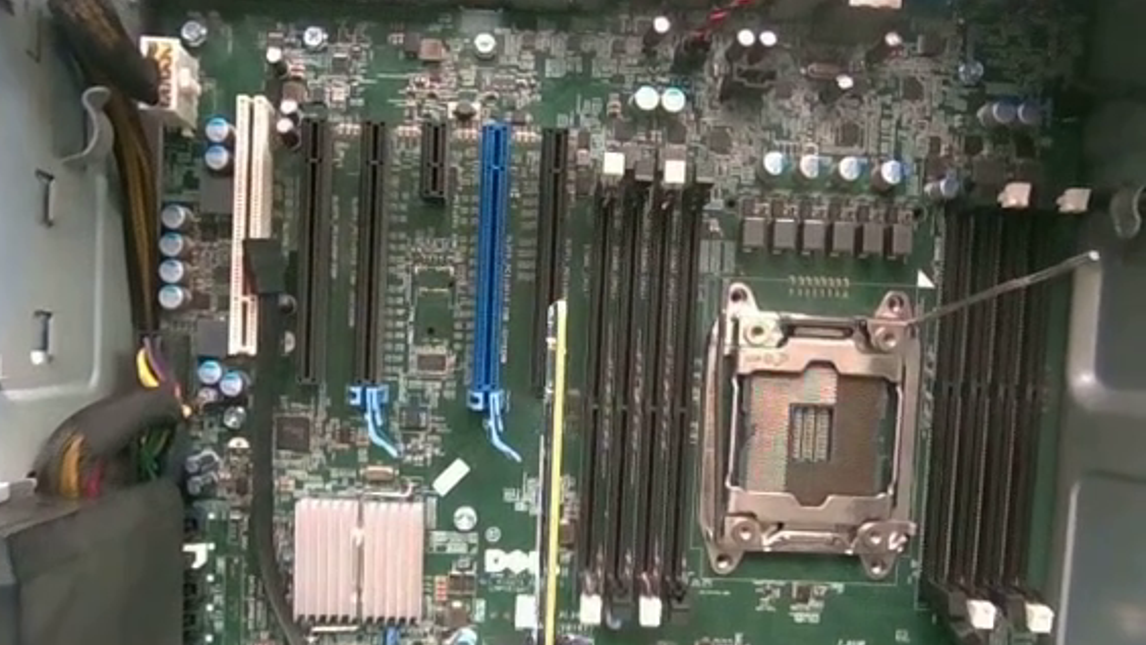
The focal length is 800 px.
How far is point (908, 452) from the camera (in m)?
0.28
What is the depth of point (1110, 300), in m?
0.28
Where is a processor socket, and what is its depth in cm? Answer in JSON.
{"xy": [809, 395], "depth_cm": 28.3}
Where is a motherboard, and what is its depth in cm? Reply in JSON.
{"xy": [613, 391], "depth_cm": 28.2}
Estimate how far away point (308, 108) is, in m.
0.28
